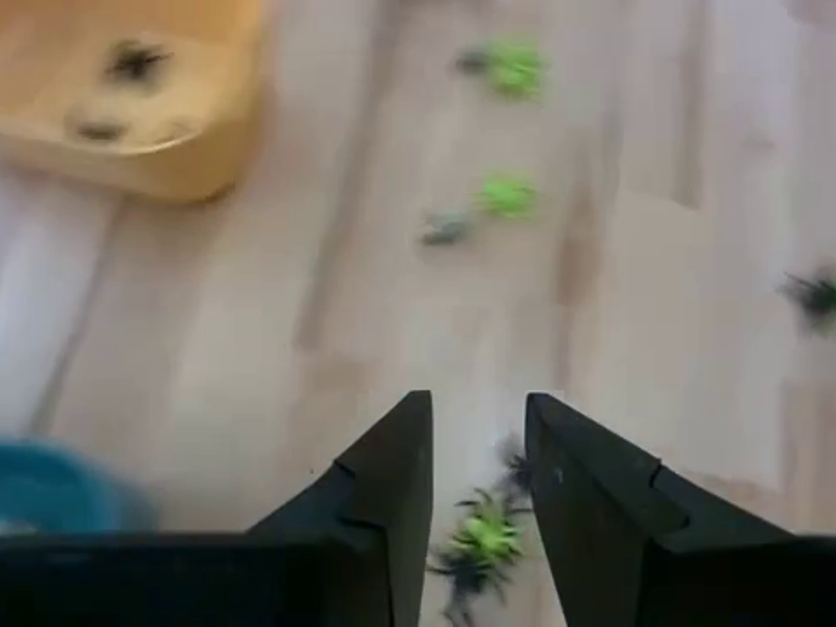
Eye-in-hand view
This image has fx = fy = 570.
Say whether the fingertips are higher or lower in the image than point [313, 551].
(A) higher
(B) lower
A
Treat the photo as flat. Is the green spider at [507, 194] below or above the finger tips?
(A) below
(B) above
B
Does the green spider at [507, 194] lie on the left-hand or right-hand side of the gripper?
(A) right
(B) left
A
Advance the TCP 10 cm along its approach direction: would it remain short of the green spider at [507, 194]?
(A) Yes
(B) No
A
